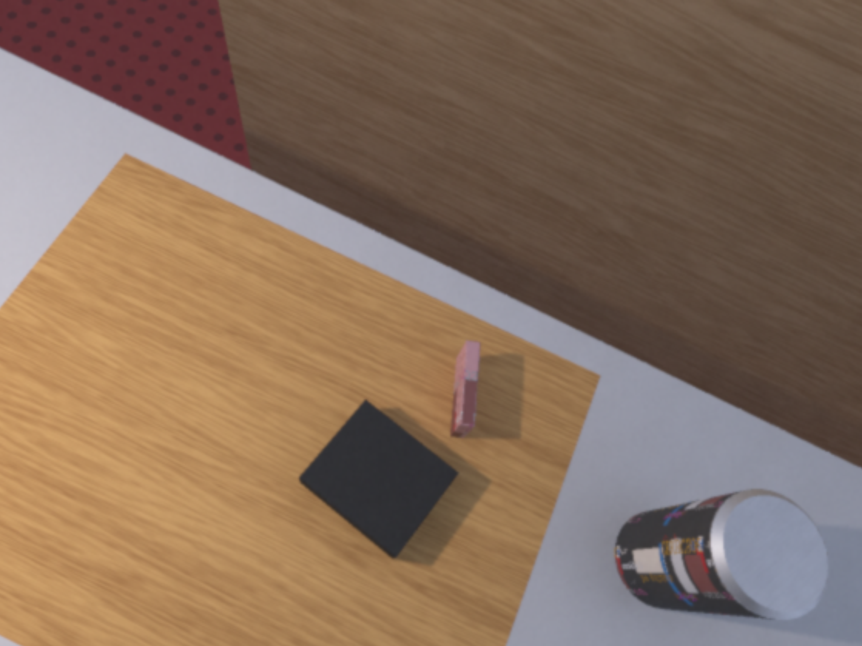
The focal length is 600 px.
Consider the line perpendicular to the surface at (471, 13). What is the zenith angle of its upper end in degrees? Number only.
90
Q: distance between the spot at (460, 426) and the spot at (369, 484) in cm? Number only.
7.2
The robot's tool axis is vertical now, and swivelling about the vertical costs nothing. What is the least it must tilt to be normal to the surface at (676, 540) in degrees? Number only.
90
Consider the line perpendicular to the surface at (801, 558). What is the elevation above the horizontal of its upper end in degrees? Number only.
90
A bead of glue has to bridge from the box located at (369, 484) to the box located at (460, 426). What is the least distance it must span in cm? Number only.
2.4
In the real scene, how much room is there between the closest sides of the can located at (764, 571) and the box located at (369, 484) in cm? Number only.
12.3
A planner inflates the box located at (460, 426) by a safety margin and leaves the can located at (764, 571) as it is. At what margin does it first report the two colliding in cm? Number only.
12.8
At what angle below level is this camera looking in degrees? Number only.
65
